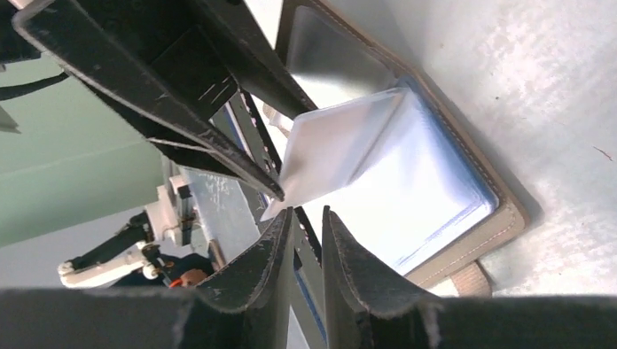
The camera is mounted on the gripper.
Prompt: Based on this photo, what's the distance between pixel column 74, row 227 and pixel column 321, row 3? (in centimetres)
Response: 207.1

Prompt: State how much farther from the camera pixel column 321, row 3 is than pixel column 562, row 66. (in centimetres)
Response: 8.6

Prompt: What is the distance between the camera and pixel column 541, row 285? (in centimetres)
Response: 14.5

Prompt: Let me know the depth of pixel column 557, row 167. (in centimetres)
Response: 12.7

Prompt: Based on this photo, what's the distance between pixel column 363, row 103 and pixel column 557, row 167? (in centimetres)
Response: 7.4

Prompt: i need the depth for pixel column 363, row 103
(in centimetres)
Response: 15.9

